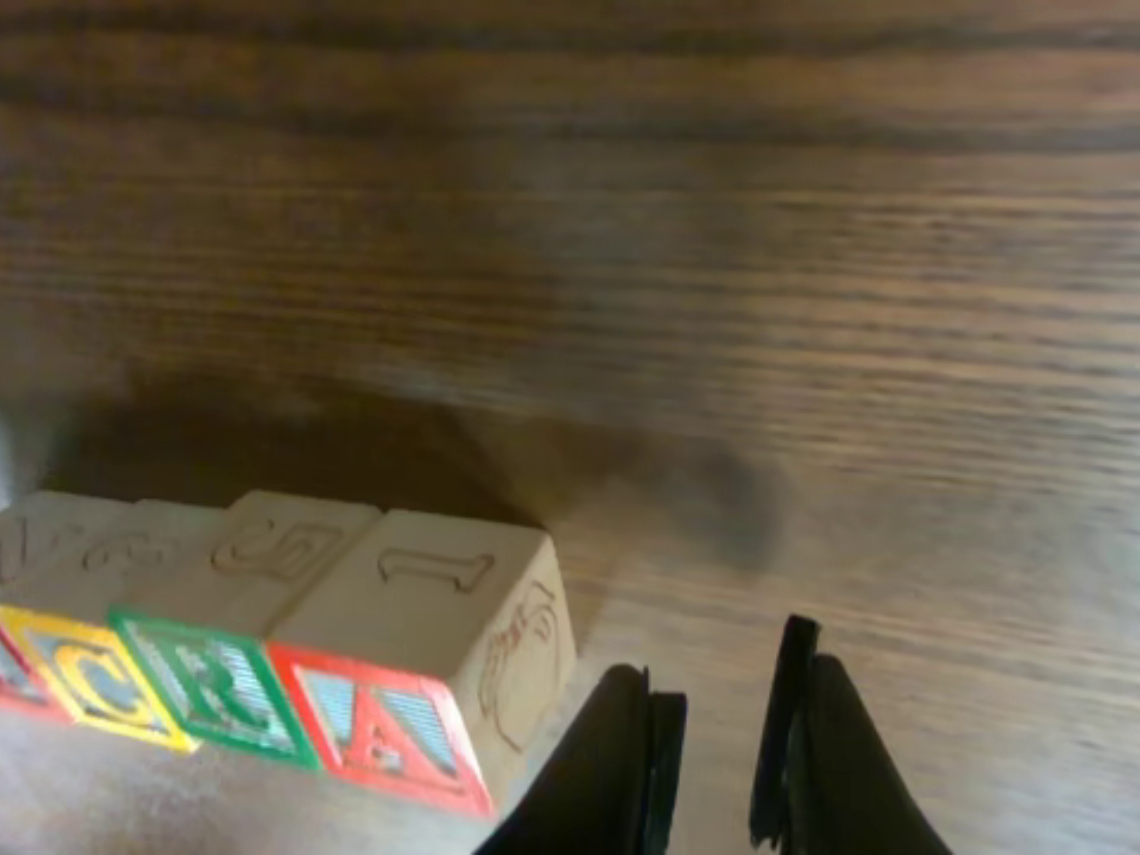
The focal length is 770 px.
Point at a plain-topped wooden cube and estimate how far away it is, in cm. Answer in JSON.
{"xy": [53, 609], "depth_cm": 12.3}
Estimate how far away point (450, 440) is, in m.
0.116
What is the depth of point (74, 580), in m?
0.129
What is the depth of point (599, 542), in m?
0.118
